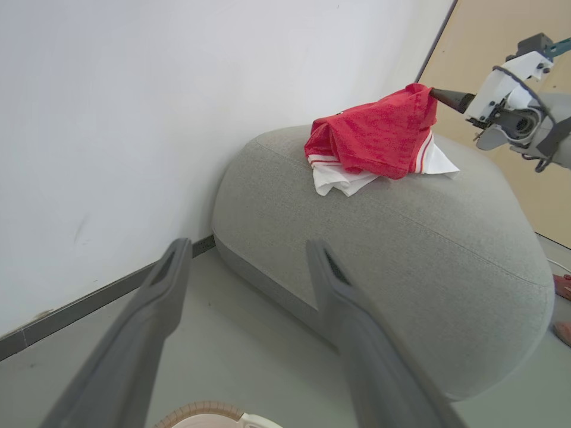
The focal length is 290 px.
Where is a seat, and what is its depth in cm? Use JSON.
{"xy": [398, 238], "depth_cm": 42.3}
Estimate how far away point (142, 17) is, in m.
0.34
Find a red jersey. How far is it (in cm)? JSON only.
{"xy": [373, 133], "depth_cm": 42.9}
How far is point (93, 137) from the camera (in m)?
0.37
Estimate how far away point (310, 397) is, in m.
0.50
